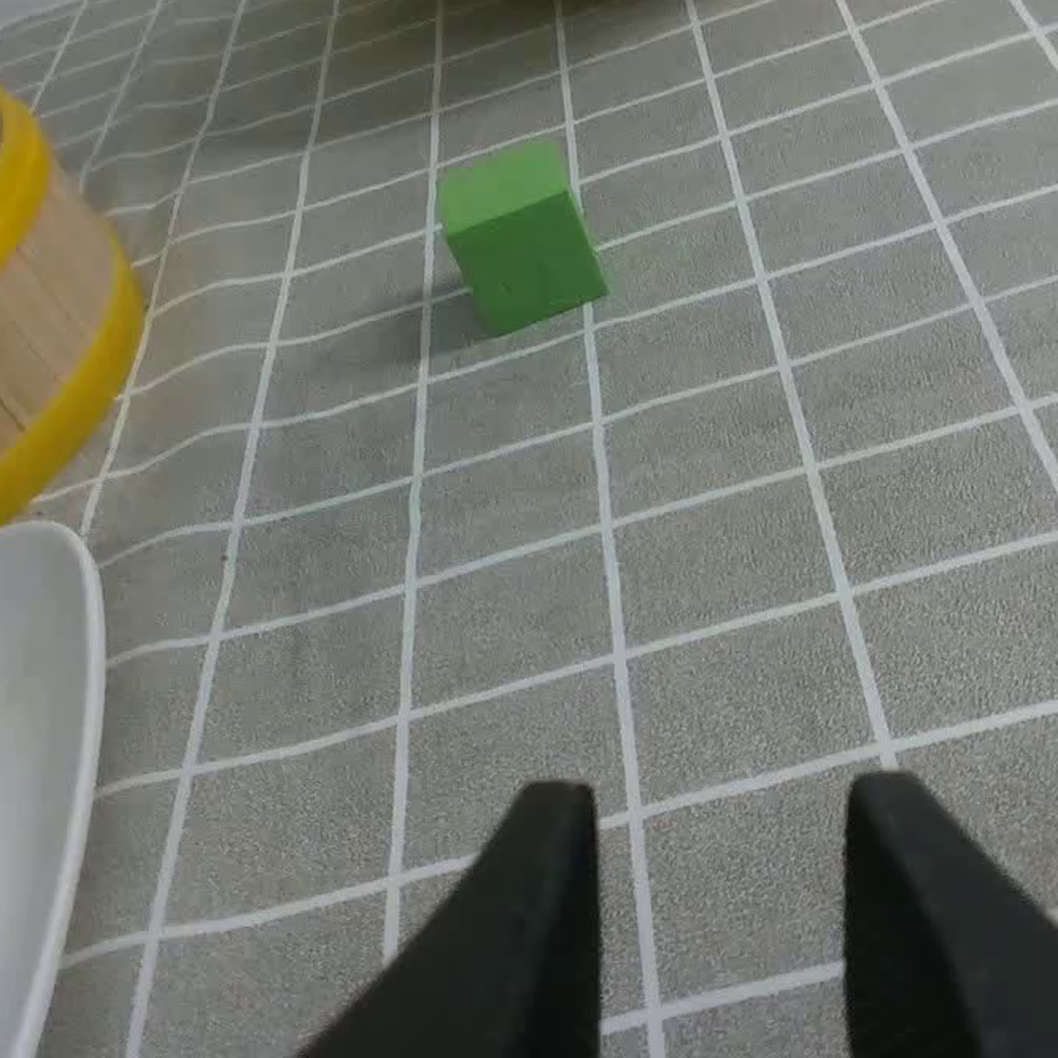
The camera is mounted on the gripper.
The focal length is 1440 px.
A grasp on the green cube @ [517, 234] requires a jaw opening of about 1.3 inches.
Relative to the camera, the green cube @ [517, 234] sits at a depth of 14.8 inches.
